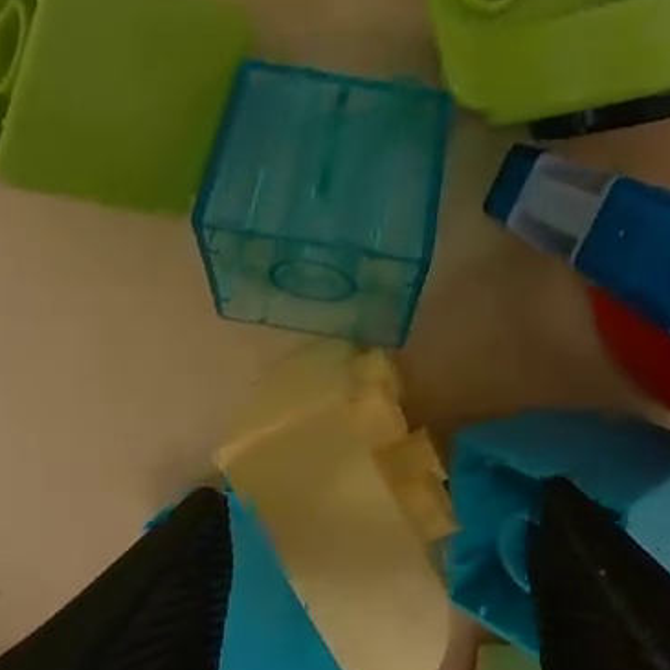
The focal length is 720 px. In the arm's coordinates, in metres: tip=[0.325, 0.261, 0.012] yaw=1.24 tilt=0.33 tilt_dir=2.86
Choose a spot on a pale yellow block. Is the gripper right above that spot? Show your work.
Pale yellow block: at (344, 542)
Spot straight below the gripper: (383, 502)
Offset right in the image ≈ -0.005 m
Offset up in the image ≈ -0.006 m
Image right, in the arm's axes = (cos(yaw), sin(yaw)) = (cos(1.24), sin(1.24)) = (0.325, 0.946)
Image up, in the arm's axes = (-sin(yaw), cos(yaw)) = (-0.946, 0.325)
Move = offset right * image right + offset up * image up = -0.005 * (0.325, 0.946) + (-0.006) * (-0.946, 0.325) = (0.004, -0.007) m
New position = tip + move = (0.325, 0.261) + (0.004, -0.007) = (0.329, 0.254) m
Distance to move = sqrt(0.004^2 + (-0.007)^2) = 0.008 m
Lined up (within 0.02 m)? 0.008 < 0.02, so yes
